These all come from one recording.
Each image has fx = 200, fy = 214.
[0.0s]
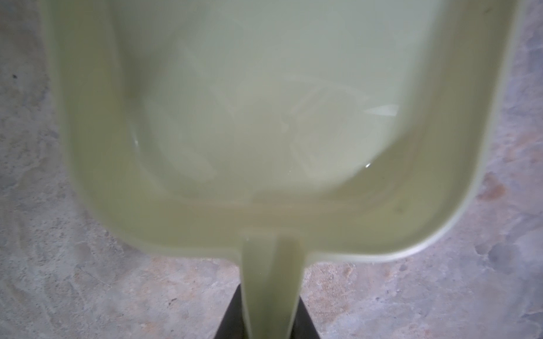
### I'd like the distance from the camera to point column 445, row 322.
I'd estimate 14.1 centimeters.

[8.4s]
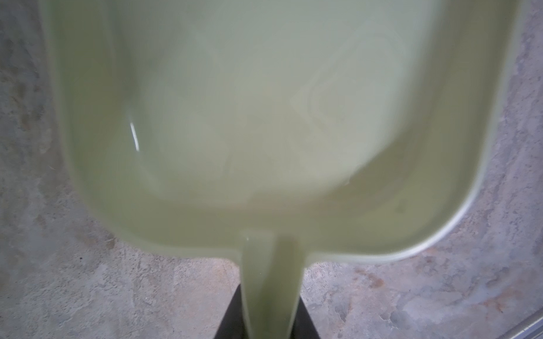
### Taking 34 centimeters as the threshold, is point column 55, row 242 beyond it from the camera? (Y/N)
N

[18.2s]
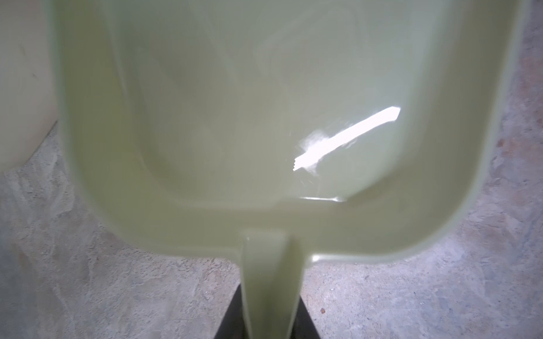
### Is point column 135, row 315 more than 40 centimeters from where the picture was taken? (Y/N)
N

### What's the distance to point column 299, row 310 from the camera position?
Looks like 7.6 centimeters.

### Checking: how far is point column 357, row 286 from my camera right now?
I'd estimate 15.9 centimeters.

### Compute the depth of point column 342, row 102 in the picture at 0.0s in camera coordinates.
Close to 9.0 centimeters.

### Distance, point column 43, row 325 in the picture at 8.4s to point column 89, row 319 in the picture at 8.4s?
Approximately 3.8 centimeters.

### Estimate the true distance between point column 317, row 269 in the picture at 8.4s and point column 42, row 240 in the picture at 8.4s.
It's about 21.2 centimeters.

